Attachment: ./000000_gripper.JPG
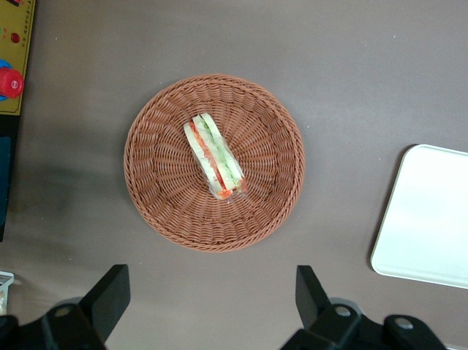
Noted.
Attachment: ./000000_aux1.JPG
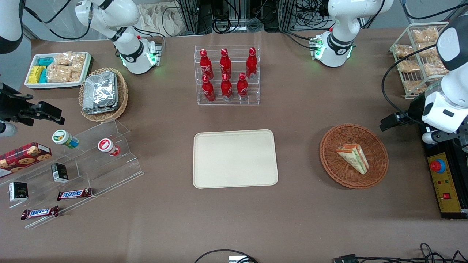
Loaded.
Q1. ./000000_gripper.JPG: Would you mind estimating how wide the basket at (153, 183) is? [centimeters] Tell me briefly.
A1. roughly 29.3 centimetres

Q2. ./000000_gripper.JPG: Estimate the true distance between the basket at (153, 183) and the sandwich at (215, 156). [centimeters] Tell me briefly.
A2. Straight line: 14.8 centimetres.

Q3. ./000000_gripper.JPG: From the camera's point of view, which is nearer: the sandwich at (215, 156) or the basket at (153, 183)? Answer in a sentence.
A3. I'd say the sandwich.

